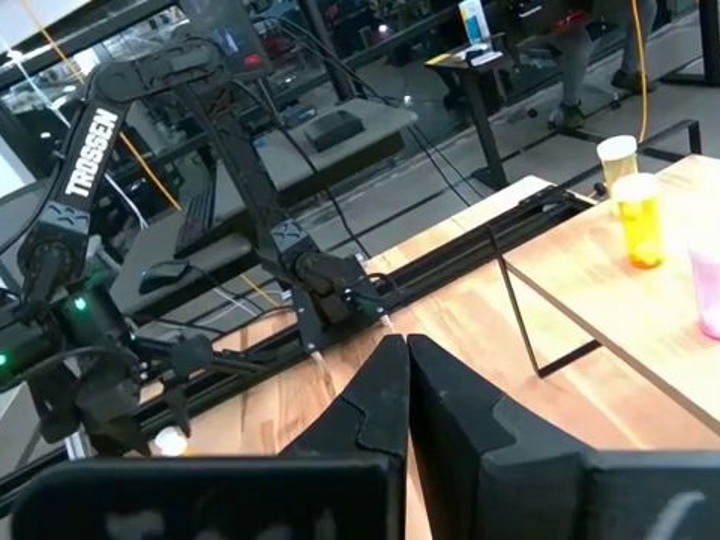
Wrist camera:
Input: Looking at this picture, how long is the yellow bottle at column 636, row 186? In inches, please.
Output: 2.5 inches
